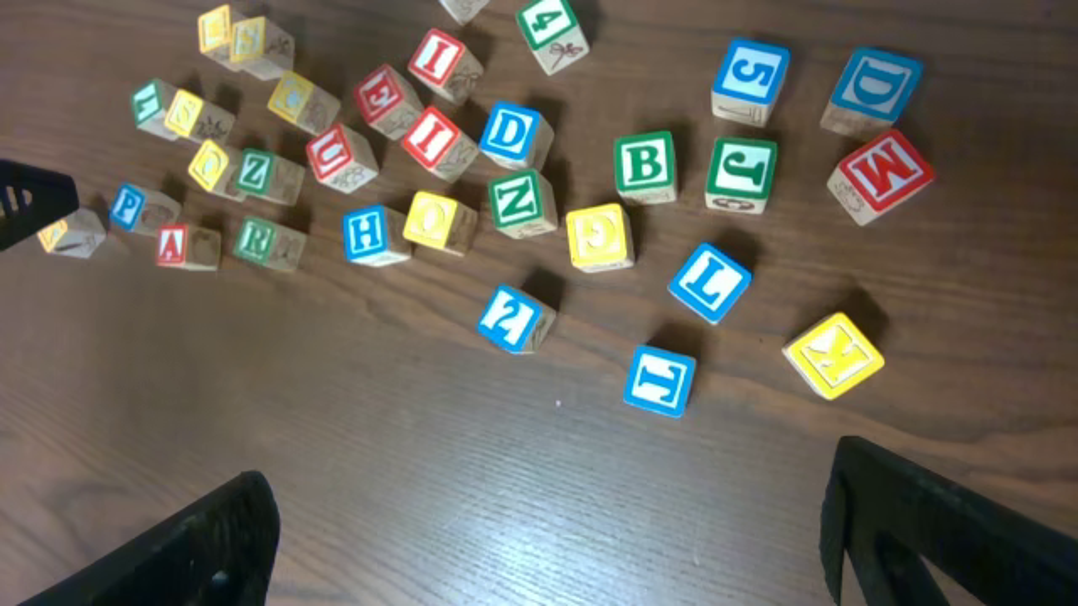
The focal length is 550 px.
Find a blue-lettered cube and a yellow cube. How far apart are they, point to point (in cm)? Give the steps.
Blue-lettered cube: pixel (709, 285), depth ≈ 27.1 cm
Yellow cube: pixel (600, 234), depth ≈ 29.1 cm
Difference in the image plane ≈ 5.9 cm
Depth difference = 29.1 − 27.1 = 2.0 cm
Distance = √(difference in the image plane² + depth difference²) = √(5.9² + 2.0²) = 6.2 cm
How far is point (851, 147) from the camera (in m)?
0.28
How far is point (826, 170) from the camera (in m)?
0.29
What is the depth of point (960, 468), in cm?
25.6
